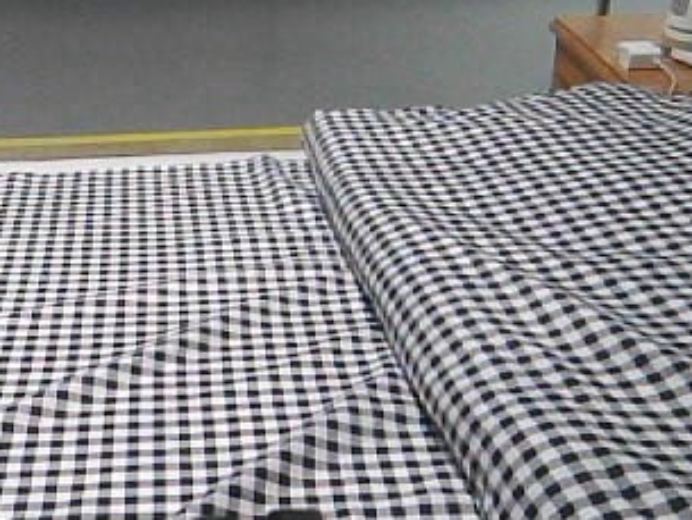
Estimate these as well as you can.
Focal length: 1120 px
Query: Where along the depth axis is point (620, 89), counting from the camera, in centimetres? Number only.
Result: 148.9
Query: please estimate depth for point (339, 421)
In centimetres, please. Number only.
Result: 92.3
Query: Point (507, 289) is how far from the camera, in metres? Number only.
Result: 0.987
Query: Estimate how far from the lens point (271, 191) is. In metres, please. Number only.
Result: 1.395
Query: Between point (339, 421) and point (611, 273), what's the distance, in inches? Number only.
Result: 11.3
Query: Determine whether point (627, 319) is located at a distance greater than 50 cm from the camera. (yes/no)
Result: yes
